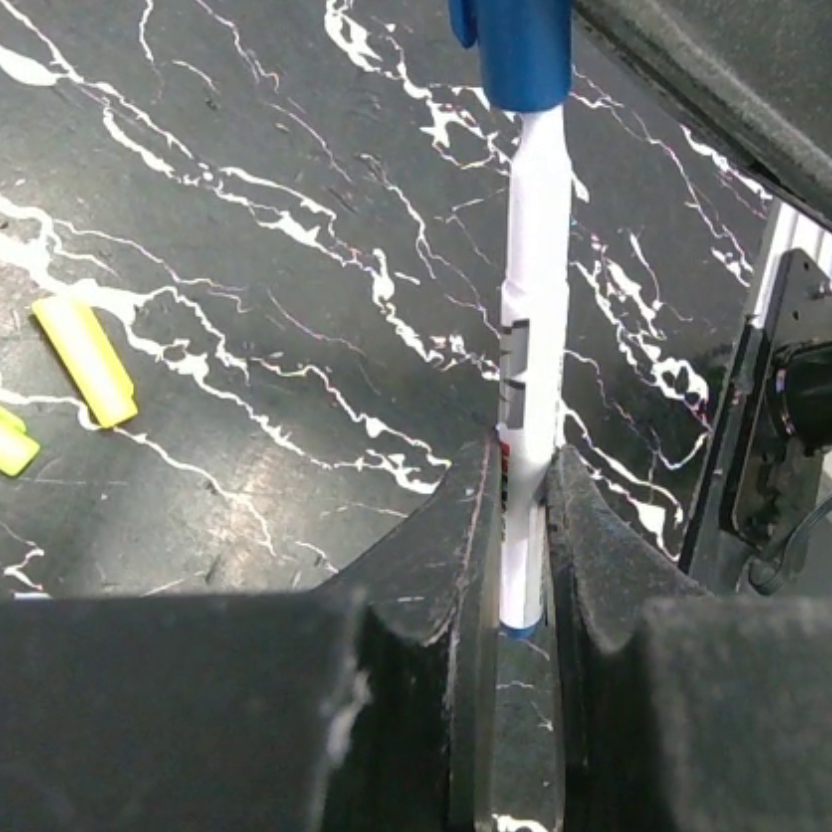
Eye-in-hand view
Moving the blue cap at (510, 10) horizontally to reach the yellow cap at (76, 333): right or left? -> Left.
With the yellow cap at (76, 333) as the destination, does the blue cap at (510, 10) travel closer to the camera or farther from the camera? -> Farther.
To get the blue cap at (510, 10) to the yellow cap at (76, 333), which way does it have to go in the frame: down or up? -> Down.
